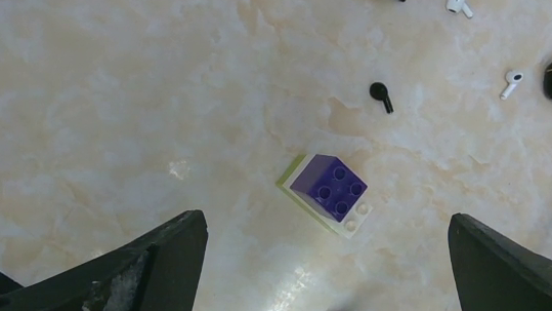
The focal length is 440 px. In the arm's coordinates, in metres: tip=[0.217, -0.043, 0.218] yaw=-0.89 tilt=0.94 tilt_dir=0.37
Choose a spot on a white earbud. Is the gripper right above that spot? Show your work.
White earbud: pixel (512, 76)
Spot straight below the gripper: (217, 191)
Gap right in the image ~ 0.283 m
Gap up in the image ~ 0.109 m
Image right, in the arm's axes = (cos(yaw), sin(yaw)) = (cos(-0.89), sin(-0.89)) = (0.629, -0.777)
Image up, in the arm's axes = (-sin(yaw), cos(yaw)) = (0.777, 0.629)
Move = gap right * image right + gap up * image up = 0.283 * (0.629, -0.777) + 0.109 * (0.777, 0.629) = (0.263, -0.151) m
New position = tip + move = (0.217, -0.043) + (0.263, -0.151) = (0.480, -0.194) m
Length of the move = sqrt(0.263**2 + (-0.151)**2) = 0.303 m
Lined up (within 0.02 m)? 0.303 >= 0.02, so no
